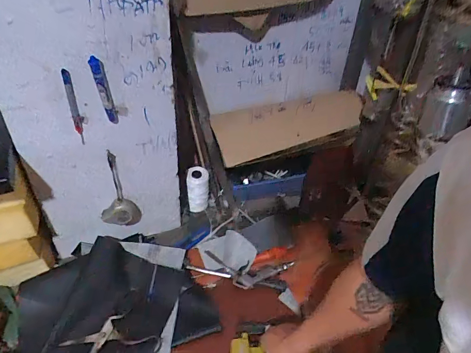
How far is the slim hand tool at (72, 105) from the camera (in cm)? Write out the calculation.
Edges: (63, 68), (84, 143)
Physical span parallel to the image plane ≈ 15.2 cm
Apparent span = √((84 − 63)² + (143 − 68)²) = 78 px
Focal length ≈ 350 px
Depth = focal length × physical span ÷ apparent span = 350 × 15.2 ÷ 78 = 68.2 cm
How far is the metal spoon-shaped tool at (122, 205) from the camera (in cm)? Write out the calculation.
Edges: (114, 155), (108, 224)
Physical span parallel to the image plane ≈ 16.4 cm
Apparent span = √((114 − 108)² + (224 − 155)²) = 69 px
Depth = focal length × physical span ÷ apparent span = 350 × 16.4 ÷ 69 = 83.2 cm
